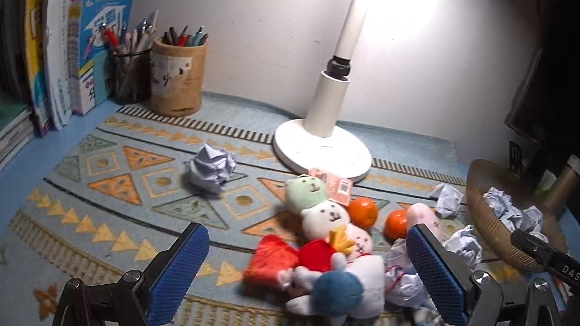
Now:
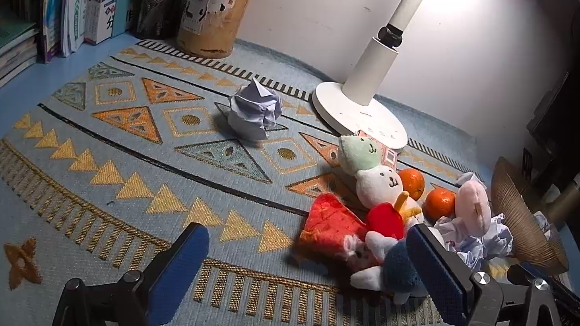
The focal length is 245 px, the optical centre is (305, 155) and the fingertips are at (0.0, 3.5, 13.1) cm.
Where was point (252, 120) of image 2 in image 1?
[208, 178]
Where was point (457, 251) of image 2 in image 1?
[404, 273]
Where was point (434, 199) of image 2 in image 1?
[392, 221]
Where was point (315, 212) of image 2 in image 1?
[260, 251]
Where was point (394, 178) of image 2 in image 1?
[336, 212]
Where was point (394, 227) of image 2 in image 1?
[323, 261]
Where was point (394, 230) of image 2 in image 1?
[324, 263]
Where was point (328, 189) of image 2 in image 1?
[280, 227]
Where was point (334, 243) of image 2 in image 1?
[268, 277]
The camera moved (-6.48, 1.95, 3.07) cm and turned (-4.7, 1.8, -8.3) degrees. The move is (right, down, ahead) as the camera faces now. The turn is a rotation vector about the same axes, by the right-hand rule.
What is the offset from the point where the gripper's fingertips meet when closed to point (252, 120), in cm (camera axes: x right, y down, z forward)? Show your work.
In image 1: (208, 178)
Lens distortion: too large to triangulate
Depth by eye ≈ 21.0 cm
Right of the camera = (x - centre x) · depth / focal length = (252 - 305) · 21.0 / 245 = -4.5 cm
Down from the camera = (y - centre y) · depth / focal length = (120 - 155) · 21.0 / 245 = -3.0 cm
From the fingertips = (right, down, depth) - fingertips = (-4.5, -3.0, 21.0) - (0.0, 3.5, 13.1) = (-4.5, -6.5, 7.9) cm
Is that point where the fingertips would close? no
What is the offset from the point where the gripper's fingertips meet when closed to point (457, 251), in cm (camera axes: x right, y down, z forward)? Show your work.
In image 1: (404, 273)
Lens distortion: too large to triangulate
Depth by eye ≈ 17.9 cm
Right of the camera ≈ 13.8 cm
Down from the camera ≈ 8.7 cm
From the fingertips = (right, down, depth) - fingertips = (13.8, 8.7, 17.9) - (0.0, 3.5, 13.1) = (13.8, 5.2, 4.8) cm
Is that point where the fingertips would close? no
